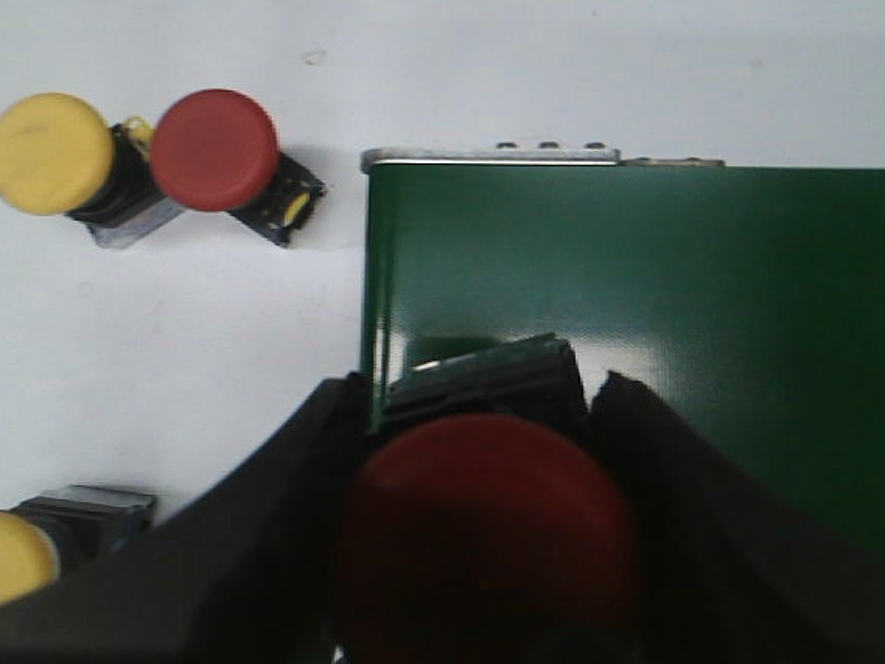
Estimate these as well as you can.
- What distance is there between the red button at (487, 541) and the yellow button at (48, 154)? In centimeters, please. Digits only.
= 20.2
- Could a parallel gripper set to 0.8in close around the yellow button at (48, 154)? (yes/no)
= no
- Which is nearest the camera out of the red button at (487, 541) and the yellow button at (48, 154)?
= red button
